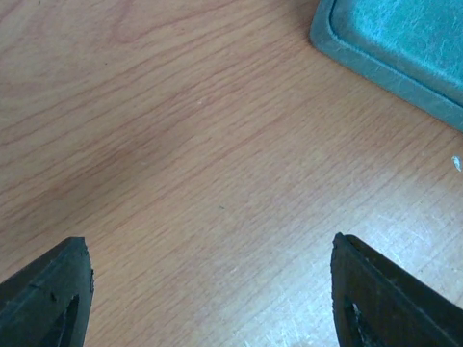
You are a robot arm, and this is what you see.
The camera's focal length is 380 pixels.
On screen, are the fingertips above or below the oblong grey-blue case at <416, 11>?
In the picture, the fingertips are below the oblong grey-blue case at <416, 11>.
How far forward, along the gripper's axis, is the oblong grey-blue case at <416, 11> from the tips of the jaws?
I'd say 0.08 meters.
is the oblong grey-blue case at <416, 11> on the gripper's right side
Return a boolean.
True
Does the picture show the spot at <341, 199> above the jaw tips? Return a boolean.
True.
